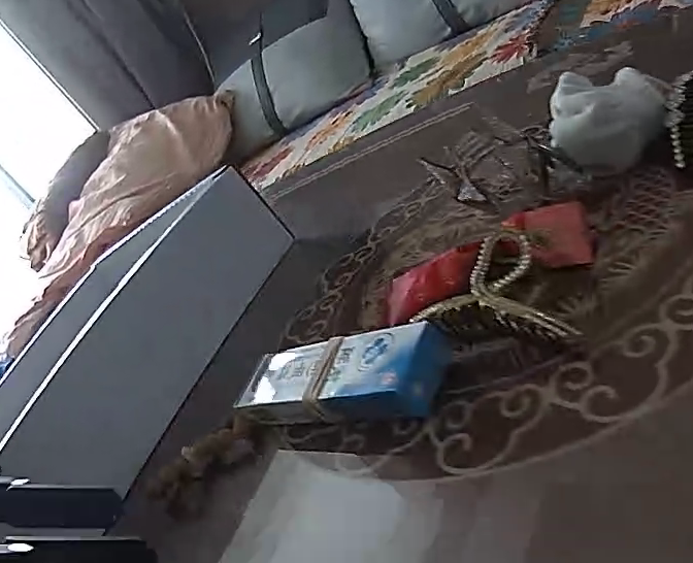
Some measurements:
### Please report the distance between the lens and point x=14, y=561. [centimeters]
Depth: 16.0 cm.

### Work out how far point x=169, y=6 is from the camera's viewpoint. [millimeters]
That's 1998 mm.

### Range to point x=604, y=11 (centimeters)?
The camera is 89.6 cm from point x=604, y=11.

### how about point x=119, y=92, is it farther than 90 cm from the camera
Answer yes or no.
yes

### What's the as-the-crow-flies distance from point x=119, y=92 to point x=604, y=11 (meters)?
Around 1.580 m, point to point.

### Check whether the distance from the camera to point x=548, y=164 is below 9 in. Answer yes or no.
no

